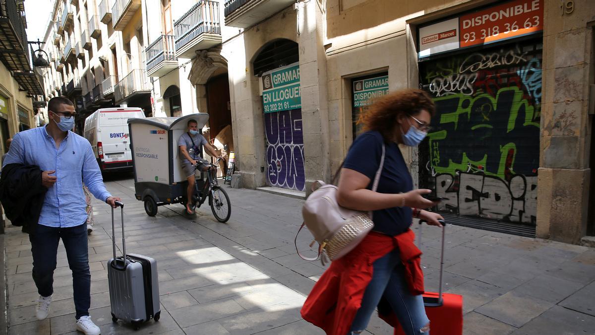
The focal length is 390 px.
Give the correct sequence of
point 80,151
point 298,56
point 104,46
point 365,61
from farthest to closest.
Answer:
point 104,46
point 298,56
point 365,61
point 80,151

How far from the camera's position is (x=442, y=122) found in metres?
6.49

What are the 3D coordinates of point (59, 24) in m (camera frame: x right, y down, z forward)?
(-25.36, -15.20, 41.72)

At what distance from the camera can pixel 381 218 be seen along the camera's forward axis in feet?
6.39

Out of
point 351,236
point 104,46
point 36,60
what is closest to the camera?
point 351,236

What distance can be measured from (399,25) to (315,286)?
5.79m

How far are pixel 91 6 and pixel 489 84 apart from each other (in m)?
30.1

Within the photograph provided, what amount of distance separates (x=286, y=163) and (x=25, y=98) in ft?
50.4

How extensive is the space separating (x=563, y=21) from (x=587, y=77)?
2.41 ft

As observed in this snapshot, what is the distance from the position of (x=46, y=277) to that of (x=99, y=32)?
92.2 ft

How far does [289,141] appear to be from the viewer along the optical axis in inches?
397

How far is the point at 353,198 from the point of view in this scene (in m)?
1.83

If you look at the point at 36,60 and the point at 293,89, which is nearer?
the point at 293,89

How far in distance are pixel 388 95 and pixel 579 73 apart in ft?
12.7

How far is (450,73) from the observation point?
248 inches

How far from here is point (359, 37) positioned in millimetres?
7559

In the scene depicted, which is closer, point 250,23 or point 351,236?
point 351,236

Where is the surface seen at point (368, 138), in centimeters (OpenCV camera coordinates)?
(35, -14, 194)

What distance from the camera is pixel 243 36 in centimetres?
1103

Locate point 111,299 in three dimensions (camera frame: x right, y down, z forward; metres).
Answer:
(-1.58, 1.12, 3.34)

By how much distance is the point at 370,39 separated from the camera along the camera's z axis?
288 inches

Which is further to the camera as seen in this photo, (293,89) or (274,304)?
(293,89)

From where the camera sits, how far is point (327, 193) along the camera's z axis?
6.30 ft
